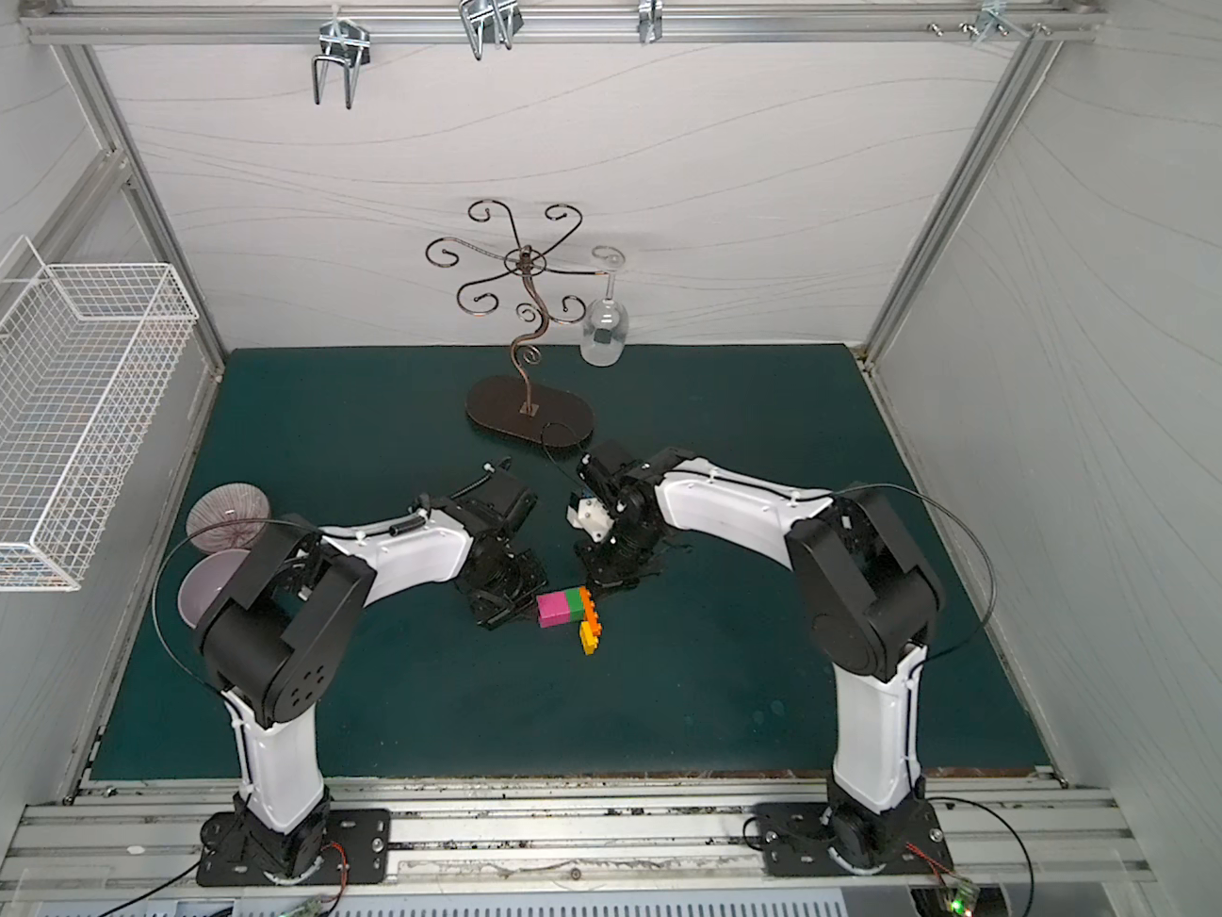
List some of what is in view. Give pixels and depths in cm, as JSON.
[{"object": "bronze scroll glass stand", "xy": [513, 407], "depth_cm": 112.9}]
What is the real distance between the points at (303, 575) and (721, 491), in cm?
38.2
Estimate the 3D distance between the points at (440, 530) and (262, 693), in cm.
22.4
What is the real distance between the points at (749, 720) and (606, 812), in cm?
20.7
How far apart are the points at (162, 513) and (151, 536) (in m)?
0.04
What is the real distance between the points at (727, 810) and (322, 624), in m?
0.57
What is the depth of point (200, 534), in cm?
49.9
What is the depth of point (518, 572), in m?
0.83
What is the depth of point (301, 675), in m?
0.48
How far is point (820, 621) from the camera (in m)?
0.55
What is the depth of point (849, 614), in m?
0.52
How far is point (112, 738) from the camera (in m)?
0.83
